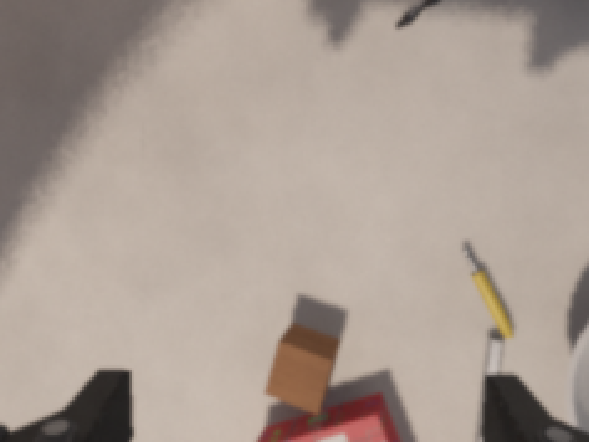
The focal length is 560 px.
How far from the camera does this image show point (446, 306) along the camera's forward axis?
1.003 feet

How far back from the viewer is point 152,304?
1.136ft

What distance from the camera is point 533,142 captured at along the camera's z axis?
282 mm

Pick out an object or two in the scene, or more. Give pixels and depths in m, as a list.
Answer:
- block (301, 368): 0.299 m
- plug (490, 296): 0.292 m

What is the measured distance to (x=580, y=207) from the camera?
0.925 ft

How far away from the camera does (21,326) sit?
0.37 metres

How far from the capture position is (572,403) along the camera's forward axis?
0.868ft

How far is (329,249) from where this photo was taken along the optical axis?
316 millimetres
